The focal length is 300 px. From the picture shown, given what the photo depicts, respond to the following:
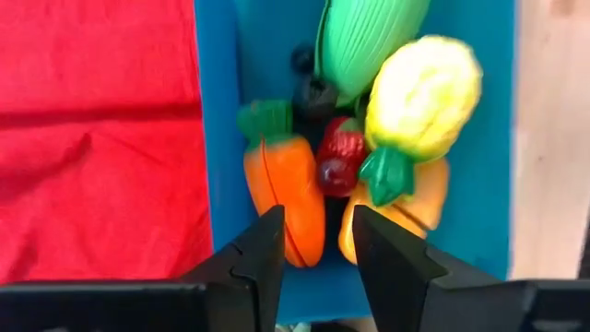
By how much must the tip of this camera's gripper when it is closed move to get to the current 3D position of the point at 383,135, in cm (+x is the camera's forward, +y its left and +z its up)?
(2.4, -2.8, 3.4)

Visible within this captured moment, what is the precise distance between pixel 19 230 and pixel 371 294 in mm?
219

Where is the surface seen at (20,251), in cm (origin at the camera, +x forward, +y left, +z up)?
(18.7, 17.4, -5.2)

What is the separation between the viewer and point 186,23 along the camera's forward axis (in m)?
0.170

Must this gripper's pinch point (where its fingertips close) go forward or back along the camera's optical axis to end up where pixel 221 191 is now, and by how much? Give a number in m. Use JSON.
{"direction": "forward", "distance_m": 0.020}

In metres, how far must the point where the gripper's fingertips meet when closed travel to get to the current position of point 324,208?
0.053

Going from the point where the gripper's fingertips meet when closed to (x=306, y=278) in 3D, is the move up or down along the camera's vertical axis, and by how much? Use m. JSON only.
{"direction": "down", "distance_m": 0.038}

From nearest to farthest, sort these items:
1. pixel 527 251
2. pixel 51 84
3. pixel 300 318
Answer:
pixel 300 318, pixel 51 84, pixel 527 251

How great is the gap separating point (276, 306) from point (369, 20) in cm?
12.7

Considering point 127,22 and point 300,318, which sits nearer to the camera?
point 300,318

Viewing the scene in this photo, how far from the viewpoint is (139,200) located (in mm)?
183

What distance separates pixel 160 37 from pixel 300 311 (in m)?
0.165

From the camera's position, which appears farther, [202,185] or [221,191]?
[202,185]

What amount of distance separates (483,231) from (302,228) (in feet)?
0.281

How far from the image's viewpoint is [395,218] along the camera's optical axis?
15.2 cm

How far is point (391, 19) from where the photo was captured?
0.137 m

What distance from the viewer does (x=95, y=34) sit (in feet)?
0.564

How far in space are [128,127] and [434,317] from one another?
7.19 inches

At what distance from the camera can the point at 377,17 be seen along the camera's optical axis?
0.449 ft

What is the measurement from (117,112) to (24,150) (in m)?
0.060

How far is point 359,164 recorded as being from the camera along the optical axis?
15.2 centimetres

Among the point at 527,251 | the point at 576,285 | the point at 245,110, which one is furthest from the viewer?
the point at 527,251

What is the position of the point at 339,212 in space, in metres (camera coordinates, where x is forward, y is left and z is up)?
(0.174, -0.025, -0.026)

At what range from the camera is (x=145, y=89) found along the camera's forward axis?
0.172m

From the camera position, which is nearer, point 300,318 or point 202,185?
point 300,318

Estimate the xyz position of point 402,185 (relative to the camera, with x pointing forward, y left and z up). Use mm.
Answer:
(138, -49, -8)

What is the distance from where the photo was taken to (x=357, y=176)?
150mm
